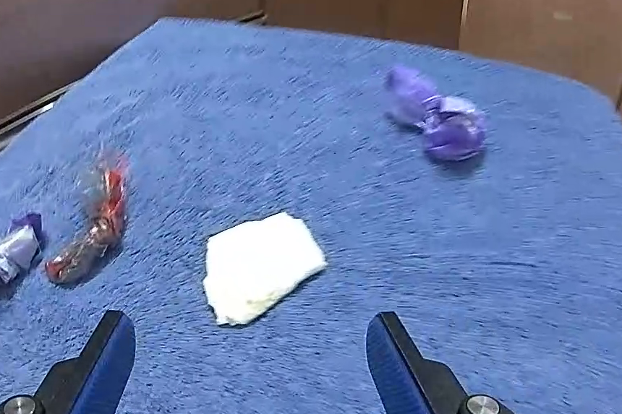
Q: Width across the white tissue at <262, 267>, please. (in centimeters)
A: Close to 7.3 cm.
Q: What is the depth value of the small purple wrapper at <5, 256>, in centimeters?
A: Looks like 27.4 cm.
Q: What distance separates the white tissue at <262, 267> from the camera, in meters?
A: Roughly 0.256 m from the viewpoint.
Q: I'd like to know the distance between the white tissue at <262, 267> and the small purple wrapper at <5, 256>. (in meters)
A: It comes to 0.178 m.
